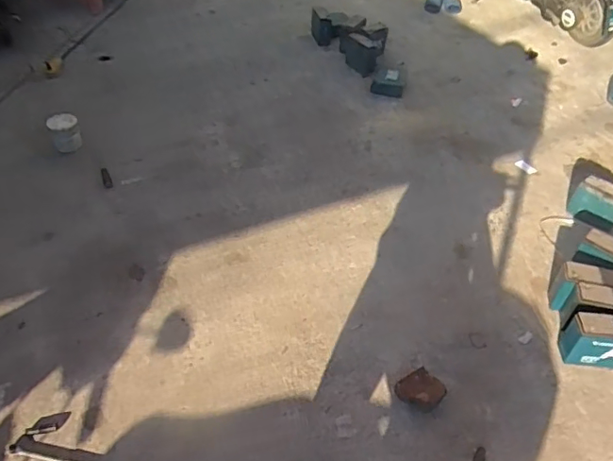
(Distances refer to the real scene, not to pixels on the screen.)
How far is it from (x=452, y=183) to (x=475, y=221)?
211mm

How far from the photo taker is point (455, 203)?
6.533 ft

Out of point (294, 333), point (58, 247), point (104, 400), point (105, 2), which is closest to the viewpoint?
point (104, 400)

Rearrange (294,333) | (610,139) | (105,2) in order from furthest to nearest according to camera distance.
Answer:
(105,2)
(610,139)
(294,333)

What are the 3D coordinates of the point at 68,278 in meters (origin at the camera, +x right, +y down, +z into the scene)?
(-0.721, 0.144, 1.620)

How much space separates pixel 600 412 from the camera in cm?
142.1

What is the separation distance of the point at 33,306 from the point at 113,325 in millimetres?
237

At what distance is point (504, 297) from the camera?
1676 millimetres

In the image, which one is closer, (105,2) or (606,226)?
(606,226)

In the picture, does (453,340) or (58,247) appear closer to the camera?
(453,340)

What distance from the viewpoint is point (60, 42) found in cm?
231.1

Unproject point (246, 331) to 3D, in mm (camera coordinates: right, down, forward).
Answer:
(-174, 291, 1551)

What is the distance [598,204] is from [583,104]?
2.610 ft

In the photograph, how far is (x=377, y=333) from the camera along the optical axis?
1.567 metres

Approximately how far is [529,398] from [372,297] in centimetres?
51.7

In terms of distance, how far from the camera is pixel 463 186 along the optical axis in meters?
2.048

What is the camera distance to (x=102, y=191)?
6.127 ft

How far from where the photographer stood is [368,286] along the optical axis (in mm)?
1698

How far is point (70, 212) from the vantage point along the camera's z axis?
183.3 cm

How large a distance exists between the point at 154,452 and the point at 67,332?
0.424 meters

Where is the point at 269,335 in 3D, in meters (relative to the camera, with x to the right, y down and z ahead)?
(-0.107, 0.303, 1.542)

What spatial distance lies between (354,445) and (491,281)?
714 millimetres

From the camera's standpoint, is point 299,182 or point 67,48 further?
point 67,48
